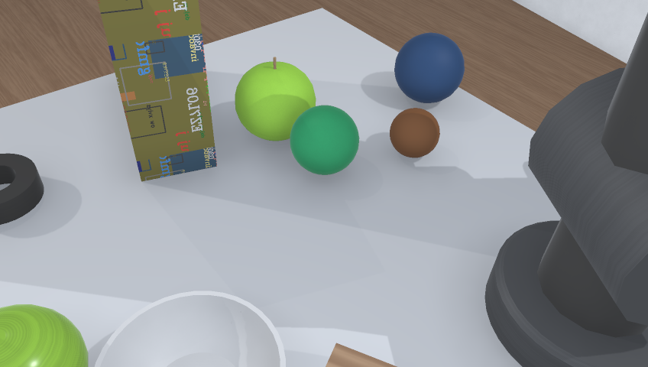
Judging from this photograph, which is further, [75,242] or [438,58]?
[438,58]

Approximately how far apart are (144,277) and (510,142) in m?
0.337

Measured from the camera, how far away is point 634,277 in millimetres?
244

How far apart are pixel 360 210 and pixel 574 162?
182 mm

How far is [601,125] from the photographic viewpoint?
27.4 centimetres

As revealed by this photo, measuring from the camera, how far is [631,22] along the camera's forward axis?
2.391 metres

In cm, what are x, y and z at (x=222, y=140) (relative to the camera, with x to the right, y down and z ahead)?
(-9.0, -3.8, 48.6)

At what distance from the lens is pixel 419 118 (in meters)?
0.452

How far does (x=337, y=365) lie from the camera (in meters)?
0.276

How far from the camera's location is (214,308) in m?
0.328

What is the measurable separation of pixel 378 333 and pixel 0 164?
1.028 feet

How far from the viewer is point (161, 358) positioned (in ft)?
1.051

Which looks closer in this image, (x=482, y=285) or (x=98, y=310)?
(x=98, y=310)

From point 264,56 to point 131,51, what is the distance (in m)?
0.244

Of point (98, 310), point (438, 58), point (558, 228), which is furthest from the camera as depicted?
point (438, 58)

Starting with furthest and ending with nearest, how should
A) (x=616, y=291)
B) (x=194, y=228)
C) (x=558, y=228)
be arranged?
(x=194, y=228), (x=558, y=228), (x=616, y=291)

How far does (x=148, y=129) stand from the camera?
41.2 centimetres

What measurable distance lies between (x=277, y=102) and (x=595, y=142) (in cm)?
24.8

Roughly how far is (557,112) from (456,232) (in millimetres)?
143

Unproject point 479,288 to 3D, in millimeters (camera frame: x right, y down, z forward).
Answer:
(107, 73, 377)

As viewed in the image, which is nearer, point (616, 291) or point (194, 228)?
point (616, 291)

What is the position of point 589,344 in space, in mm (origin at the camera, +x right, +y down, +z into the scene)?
(150, 91, 308)

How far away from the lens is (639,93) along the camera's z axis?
0.237 meters
